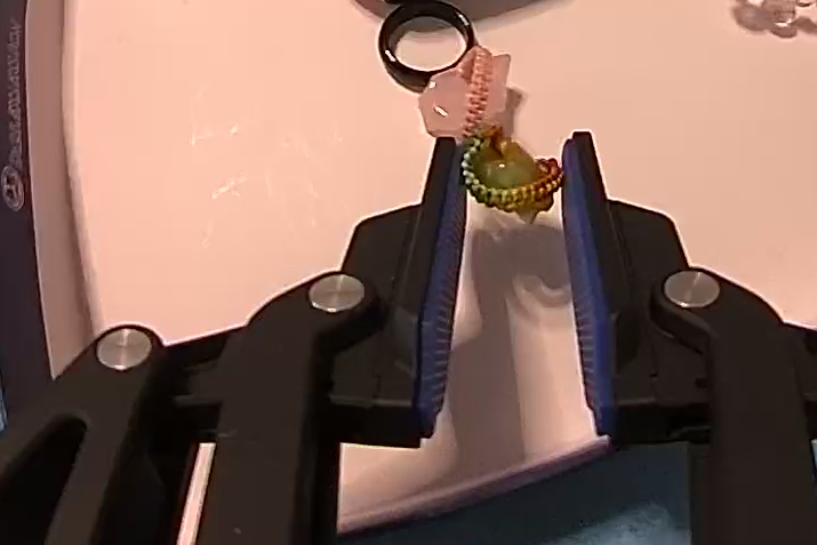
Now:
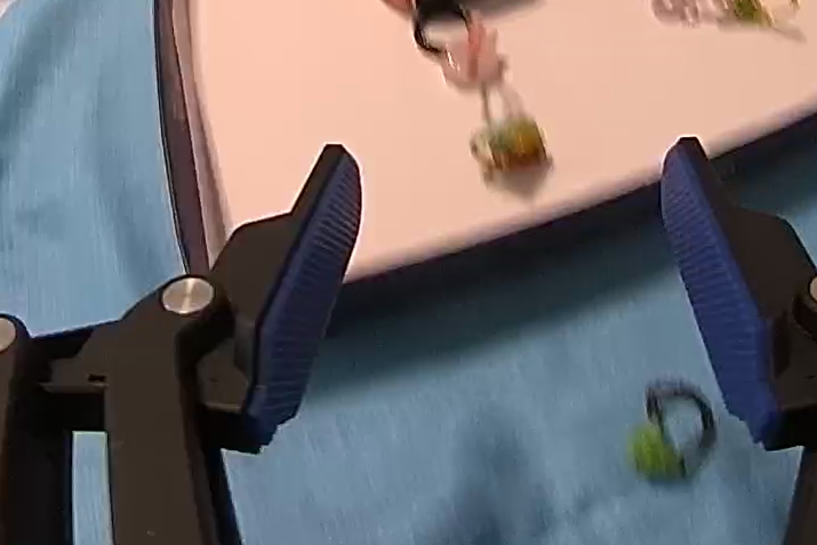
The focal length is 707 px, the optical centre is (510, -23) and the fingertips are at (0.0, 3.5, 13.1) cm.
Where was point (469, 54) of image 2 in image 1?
[466, 89]
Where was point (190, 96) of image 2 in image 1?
[43, 124]
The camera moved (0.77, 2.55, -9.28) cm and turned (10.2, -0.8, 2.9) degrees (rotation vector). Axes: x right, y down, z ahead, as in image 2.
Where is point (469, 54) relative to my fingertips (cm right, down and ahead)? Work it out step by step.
Match in image 1: (466, 89)
Lens distortion: small
With the camera's turn undone = (466, 89) rotated by (-10.2, 0.8, -2.9) degrees = (483, 225)
Parallax in y = 225 - 54 = 171 px
Pixels from centre = 225 - (-23) = 248 px
Depth = (focal length * move down - pixels from centre * move ahead) / parallax = (707 * 2.55 - 248 * (-9.28)) / 171 = (1802.85 - (-2301.44)) / 171 = 4104.29 / 171 = 24.0 cm
Right of the camera = (x - centre x) * depth / focal length = (469 - 510) * 24.0 / 707 = -1.4 cm
Down from the camera = (y - centre y) * depth / focal length = (54 - (-23)) * 24.0 / 707 = 2.6 cm
From the fingertips = (right, down, depth) - fingertips = (-1.4, 2.6, 24.0) - (0.0, 3.5, 13.1) = (-1.4, -0.9, 10.9) cm
Would the fingertips close on that exact spot? no
